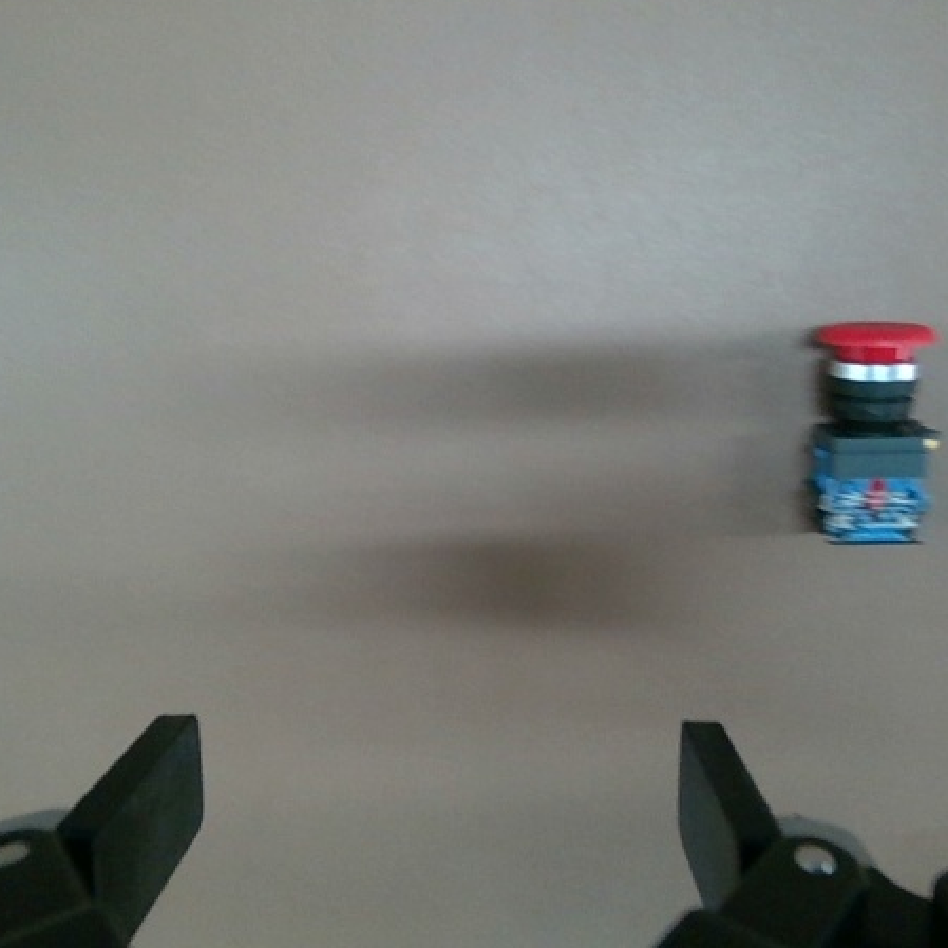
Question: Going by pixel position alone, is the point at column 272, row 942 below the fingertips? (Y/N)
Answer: Y

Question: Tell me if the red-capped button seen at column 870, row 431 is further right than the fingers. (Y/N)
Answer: Y

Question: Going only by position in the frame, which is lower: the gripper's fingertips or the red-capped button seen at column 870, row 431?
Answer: the gripper's fingertips

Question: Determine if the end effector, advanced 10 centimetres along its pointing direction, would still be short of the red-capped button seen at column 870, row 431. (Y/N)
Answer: Y

